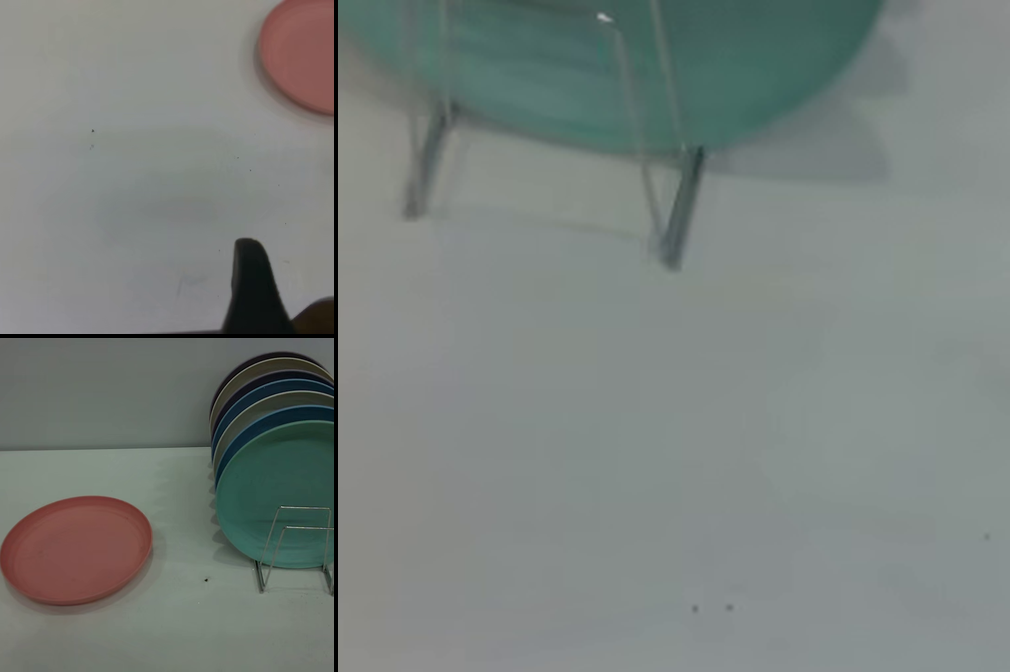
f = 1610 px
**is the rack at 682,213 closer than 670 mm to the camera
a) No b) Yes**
b)

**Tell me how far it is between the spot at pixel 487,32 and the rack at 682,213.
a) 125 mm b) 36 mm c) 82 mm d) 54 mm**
c)

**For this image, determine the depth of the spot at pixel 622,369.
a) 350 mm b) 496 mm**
b)

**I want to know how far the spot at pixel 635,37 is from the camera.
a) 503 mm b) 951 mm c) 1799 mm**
a)

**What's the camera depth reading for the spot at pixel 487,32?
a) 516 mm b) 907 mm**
a)

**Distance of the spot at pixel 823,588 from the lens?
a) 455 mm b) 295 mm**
a)

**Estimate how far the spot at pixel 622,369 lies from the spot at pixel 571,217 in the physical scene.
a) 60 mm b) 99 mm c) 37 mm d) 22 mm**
a)

